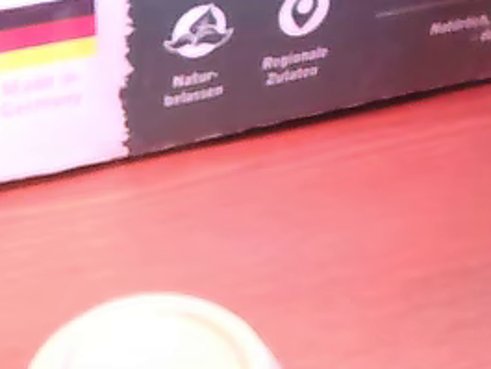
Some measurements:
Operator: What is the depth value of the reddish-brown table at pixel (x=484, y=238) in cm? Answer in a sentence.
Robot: The distance from the camera to the reddish-brown table at pixel (x=484, y=238) comes out to 20.4 cm.
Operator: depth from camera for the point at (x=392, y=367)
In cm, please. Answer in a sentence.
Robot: The depth of the point at (x=392, y=367) is 17.2 cm.
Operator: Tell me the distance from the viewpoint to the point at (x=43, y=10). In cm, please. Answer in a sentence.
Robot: Seen from the camera, the point at (x=43, y=10) lies at a depth of 17.0 cm.
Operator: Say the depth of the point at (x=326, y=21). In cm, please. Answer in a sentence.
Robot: The point at (x=326, y=21) has a depth from the camera of 20.8 cm.
